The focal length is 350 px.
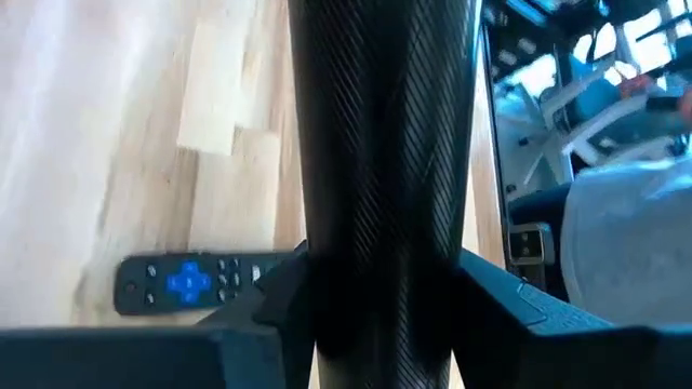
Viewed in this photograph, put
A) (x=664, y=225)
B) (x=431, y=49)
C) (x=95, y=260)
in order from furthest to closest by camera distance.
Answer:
(x=664, y=225) > (x=95, y=260) > (x=431, y=49)

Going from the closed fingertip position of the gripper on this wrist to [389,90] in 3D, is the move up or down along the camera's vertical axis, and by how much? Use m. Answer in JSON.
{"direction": "up", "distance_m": 0.038}

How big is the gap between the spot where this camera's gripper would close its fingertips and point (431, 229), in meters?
0.041

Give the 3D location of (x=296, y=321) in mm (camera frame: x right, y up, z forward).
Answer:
(-11, -26, 72)

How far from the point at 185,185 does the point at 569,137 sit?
162.5cm

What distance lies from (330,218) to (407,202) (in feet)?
0.053

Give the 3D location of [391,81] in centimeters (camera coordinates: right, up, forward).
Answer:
(0.8, 2.0, 6.2)

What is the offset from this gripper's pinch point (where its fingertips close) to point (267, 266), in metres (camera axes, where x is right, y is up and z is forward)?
(-0.077, -0.038, 0.178)

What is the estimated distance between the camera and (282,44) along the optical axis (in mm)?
349

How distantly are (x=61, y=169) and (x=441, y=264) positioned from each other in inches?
10.50

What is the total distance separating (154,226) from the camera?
0.256 m

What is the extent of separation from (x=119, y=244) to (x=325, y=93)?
241mm

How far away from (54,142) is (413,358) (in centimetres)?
27.2

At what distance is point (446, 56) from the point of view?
63 millimetres

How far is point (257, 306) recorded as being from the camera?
0.064 m

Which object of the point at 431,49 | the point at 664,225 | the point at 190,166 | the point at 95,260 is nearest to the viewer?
the point at 431,49

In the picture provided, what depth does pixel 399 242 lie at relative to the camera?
7.0 centimetres

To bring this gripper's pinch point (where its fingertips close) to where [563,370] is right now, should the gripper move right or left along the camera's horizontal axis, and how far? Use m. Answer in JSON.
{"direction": "right", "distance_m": 0.023}

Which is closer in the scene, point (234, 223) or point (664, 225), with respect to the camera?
point (234, 223)

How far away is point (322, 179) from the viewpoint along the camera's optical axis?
0.234 ft

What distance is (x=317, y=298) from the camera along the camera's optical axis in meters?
0.089

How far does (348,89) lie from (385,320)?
0.048m

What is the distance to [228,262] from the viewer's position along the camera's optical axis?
10.85 inches

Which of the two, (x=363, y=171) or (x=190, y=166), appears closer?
(x=363, y=171)

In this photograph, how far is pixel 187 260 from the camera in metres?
0.264

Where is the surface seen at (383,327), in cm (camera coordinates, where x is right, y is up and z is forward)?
(0.7, -2.8, 7.6)

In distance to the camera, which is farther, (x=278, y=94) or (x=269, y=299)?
(x=278, y=94)
